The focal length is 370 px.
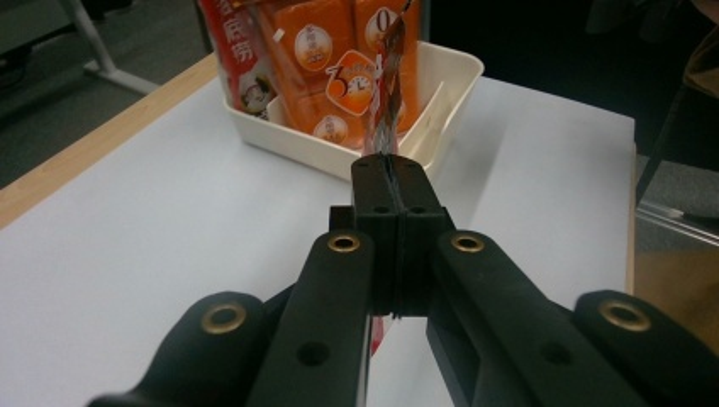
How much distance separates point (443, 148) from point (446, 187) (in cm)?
4.1

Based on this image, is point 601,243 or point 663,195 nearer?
point 601,243

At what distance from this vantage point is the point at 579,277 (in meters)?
0.309

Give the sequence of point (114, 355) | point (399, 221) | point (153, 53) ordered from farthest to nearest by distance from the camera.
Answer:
1. point (153, 53)
2. point (114, 355)
3. point (399, 221)

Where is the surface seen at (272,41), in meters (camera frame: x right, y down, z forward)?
(-0.072, -0.134, 0.303)

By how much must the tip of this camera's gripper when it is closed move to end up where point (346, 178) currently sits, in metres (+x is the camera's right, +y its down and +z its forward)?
(-0.017, -0.020, 0.256)

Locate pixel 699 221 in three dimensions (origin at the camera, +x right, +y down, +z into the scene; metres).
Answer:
(1.071, 0.055, 1.151)

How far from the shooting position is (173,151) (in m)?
0.397

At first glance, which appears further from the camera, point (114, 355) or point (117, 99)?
point (117, 99)

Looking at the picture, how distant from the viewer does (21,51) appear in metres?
1.727

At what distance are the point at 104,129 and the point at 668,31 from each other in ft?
1.866

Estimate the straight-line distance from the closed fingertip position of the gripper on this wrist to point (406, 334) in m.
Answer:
0.201

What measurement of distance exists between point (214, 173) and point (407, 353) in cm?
25.6

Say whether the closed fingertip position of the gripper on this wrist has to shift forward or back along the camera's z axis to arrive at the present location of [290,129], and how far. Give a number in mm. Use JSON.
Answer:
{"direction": "forward", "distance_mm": 235}

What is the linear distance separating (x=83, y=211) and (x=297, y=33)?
0.258 m

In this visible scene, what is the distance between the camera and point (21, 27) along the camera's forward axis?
4.431 ft

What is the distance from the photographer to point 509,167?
0.393 meters

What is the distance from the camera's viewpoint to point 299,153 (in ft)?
1.198

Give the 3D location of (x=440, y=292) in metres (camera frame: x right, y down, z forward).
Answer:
(0.018, 0.020, 0.082)

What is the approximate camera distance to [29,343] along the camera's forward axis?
0.266 m

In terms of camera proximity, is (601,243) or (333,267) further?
(601,243)

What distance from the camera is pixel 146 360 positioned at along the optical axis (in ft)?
0.852

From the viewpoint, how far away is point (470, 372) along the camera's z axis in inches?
2.65

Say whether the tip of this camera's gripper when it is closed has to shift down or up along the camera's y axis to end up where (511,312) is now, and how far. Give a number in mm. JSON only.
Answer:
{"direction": "down", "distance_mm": 22}

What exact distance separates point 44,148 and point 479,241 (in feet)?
5.811

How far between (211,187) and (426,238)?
0.323 metres

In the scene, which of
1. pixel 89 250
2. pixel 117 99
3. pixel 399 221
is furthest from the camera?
pixel 117 99
